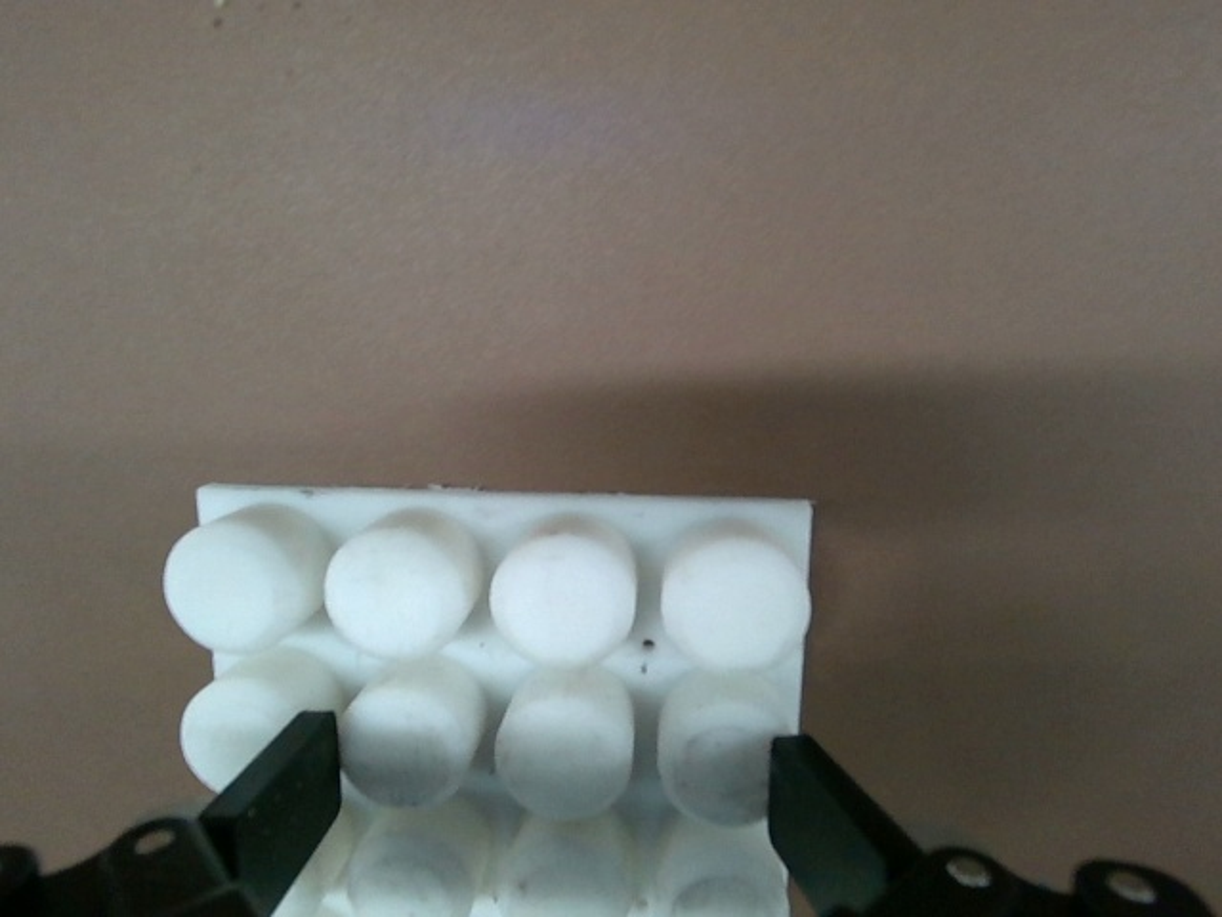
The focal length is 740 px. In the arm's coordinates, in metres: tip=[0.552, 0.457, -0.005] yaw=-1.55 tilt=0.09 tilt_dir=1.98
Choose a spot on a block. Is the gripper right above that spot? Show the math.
Block: pixel (558, 677)
Going straight down, the gripper lands at: (567, 730)
Error right in the picture: about 0.003 m
Error up in the picture: about 0.025 m
Picture right, in the arm's axes = (cos(yaw), sin(yaw)) = (cos(-1.55), sin(-1.55)) = (0.021, -1.000)
Picture up, in the arm's axes = (-sin(yaw), cos(yaw)) = (1.000, 0.021)
Move = error right * picture right + error up * picture up = 0.003 * (0.021, -1.000) + 0.025 * (1.000, 0.021) = (0.025, -0.002) m
Goal = tip + move = (0.552, 0.457) + (0.025, -0.002) = (0.577, 0.455) m
Distance to move = sqrt(0.025^2 + (-0.002)^2) = 0.025 m
Lined up (within 0.02 m)? 0.025 >= 0.02, so no
